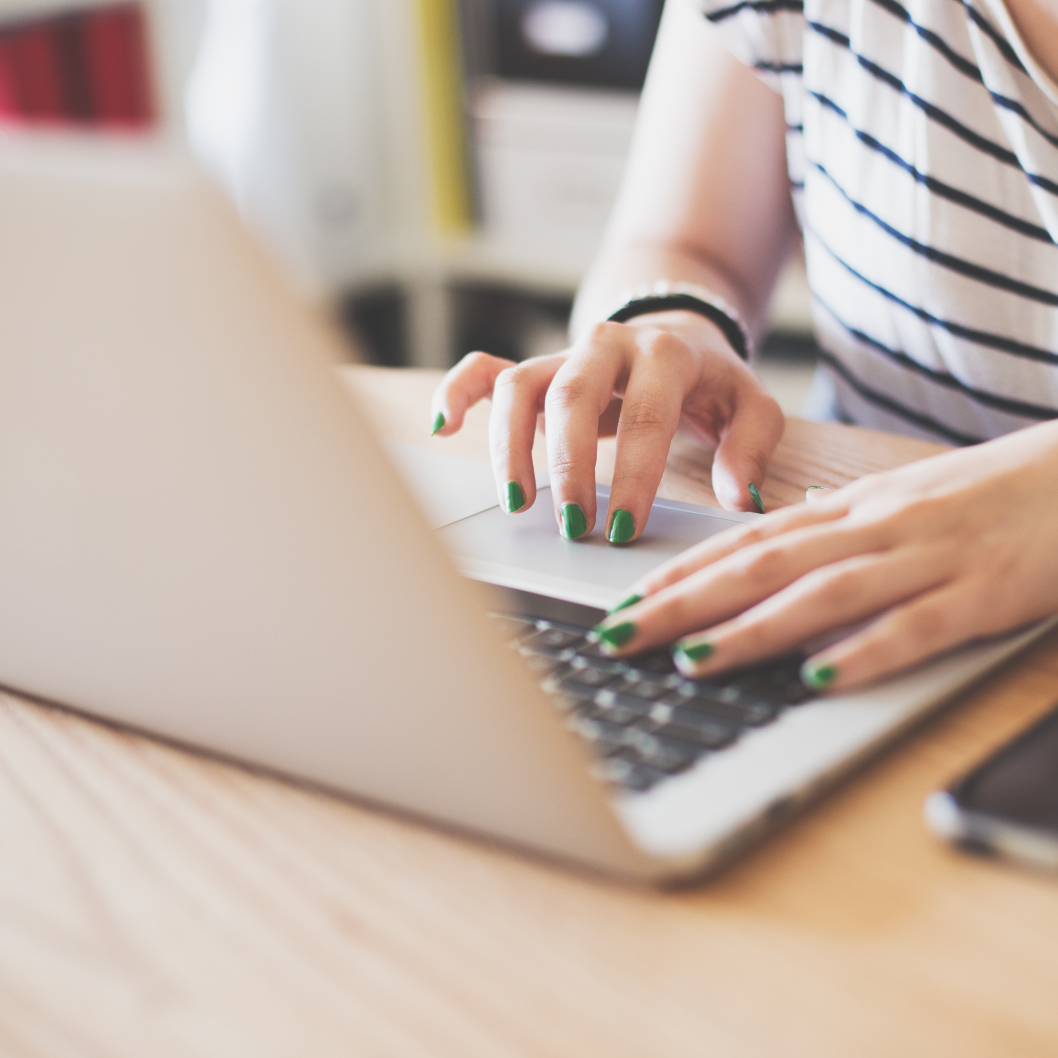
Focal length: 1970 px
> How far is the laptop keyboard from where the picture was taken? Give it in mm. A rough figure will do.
543 millimetres
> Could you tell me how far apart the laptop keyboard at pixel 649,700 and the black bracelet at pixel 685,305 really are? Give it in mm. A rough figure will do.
357 millimetres
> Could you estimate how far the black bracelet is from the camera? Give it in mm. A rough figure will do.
868 millimetres
